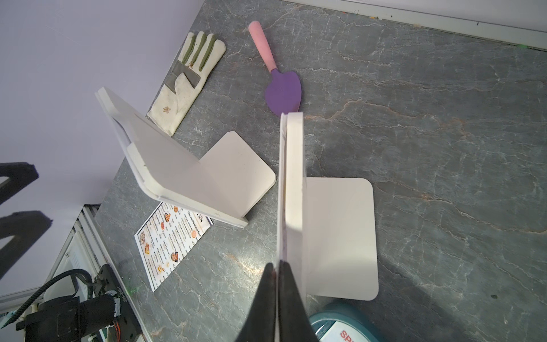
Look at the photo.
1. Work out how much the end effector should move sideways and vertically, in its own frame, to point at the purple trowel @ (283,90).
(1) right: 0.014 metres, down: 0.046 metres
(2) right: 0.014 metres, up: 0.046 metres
2
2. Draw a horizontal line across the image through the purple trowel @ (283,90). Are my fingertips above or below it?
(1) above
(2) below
2
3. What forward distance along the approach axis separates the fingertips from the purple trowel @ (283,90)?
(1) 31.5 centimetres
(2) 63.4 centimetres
1
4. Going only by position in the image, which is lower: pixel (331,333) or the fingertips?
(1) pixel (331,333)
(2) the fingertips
1
